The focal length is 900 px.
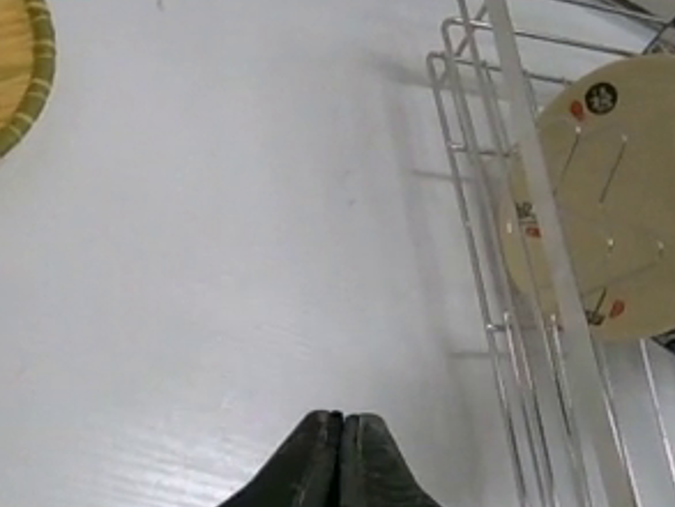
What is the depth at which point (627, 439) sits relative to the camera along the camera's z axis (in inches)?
19.43

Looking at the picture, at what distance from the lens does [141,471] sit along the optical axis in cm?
37.4

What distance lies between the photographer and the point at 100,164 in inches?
16.99

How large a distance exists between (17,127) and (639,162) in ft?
0.989

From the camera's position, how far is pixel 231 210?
0.450 m

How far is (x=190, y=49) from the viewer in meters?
0.484

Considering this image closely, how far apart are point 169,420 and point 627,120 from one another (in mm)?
280

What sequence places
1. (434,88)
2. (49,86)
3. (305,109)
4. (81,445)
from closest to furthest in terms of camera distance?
(81,445) < (49,86) < (305,109) < (434,88)

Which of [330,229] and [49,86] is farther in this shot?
[330,229]

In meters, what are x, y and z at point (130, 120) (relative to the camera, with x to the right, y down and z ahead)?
(-0.100, -0.064, 0.449)

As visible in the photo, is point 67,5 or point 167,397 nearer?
point 167,397

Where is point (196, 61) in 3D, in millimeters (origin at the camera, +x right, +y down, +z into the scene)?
(-73, -99, 482)

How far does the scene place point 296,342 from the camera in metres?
0.432

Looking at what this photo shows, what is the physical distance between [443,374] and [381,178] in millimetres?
115

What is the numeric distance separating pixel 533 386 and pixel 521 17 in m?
0.266

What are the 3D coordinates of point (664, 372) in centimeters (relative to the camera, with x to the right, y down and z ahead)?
(19.6, 7.1, 52.9)

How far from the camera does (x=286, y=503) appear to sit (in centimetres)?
9.9

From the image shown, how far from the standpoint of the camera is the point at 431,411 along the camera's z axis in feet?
1.468

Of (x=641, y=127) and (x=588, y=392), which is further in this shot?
(x=641, y=127)

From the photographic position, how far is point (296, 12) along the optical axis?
20.81 inches

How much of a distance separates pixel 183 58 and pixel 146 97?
0.113 feet

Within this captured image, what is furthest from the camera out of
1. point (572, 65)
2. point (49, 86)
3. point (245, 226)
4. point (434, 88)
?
point (572, 65)

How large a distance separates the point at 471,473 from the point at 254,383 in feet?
0.389
